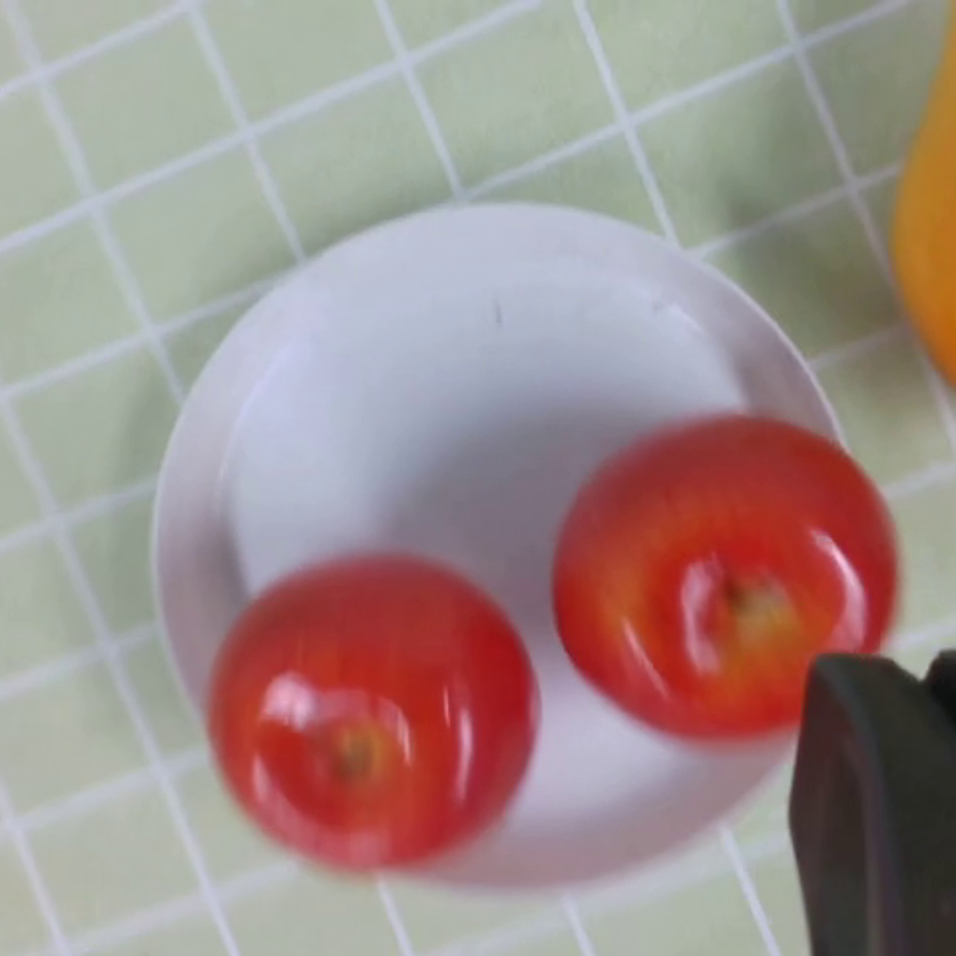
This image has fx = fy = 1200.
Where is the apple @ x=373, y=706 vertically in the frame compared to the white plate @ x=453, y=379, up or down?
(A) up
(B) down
(B)
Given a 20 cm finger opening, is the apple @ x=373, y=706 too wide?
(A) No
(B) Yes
(A)
